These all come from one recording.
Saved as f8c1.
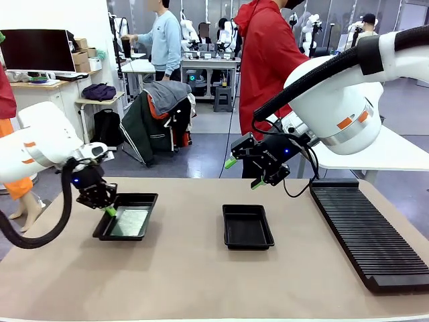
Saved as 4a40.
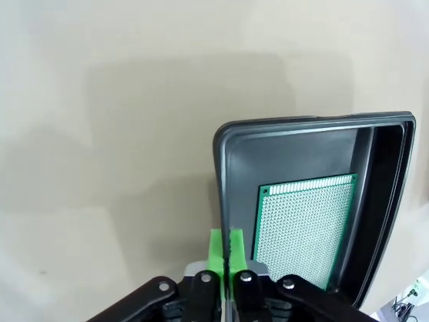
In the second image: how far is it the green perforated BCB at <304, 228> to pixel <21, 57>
about 212mm
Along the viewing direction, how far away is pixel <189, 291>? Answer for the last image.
about 97mm
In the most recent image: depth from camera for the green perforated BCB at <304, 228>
about 171mm
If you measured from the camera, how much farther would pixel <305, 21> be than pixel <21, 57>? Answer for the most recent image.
about 56mm
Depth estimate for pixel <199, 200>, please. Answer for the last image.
about 200mm
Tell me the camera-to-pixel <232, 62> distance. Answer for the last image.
about 181mm
